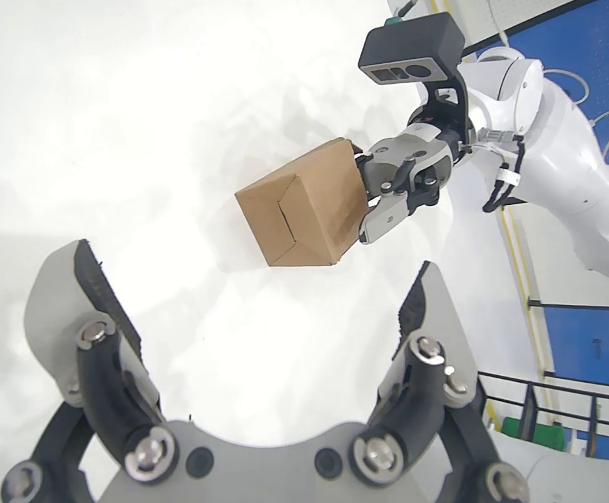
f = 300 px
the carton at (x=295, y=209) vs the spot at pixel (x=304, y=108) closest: carton at (x=295, y=209)
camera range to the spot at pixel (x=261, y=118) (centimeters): 30
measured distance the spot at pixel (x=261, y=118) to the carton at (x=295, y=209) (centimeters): 12
